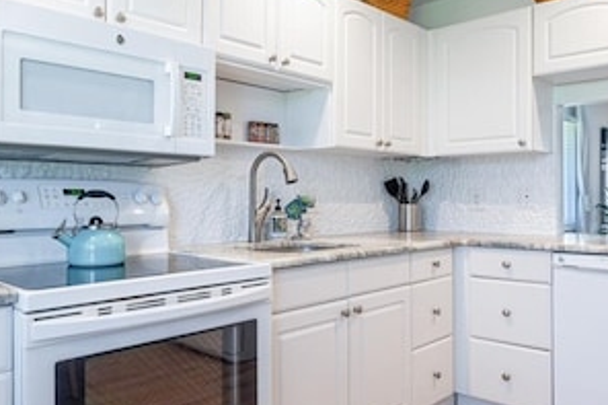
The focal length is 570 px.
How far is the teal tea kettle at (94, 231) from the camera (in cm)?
184.1
